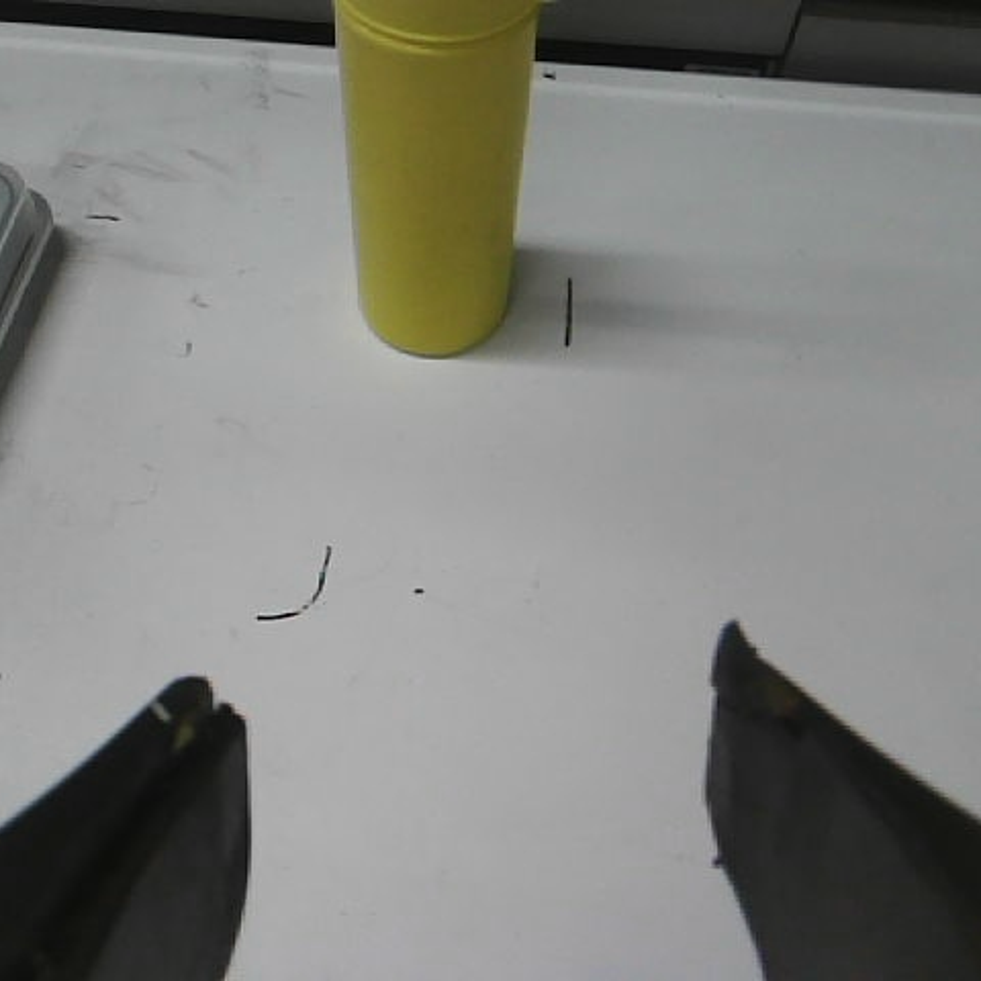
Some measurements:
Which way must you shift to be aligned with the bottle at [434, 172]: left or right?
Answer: Left.
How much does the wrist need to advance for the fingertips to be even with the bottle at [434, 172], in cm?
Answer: 23.4 centimetres.
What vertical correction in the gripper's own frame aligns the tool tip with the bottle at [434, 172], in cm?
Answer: Up by 4.6 centimetres.
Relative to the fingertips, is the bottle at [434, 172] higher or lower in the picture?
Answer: Higher.
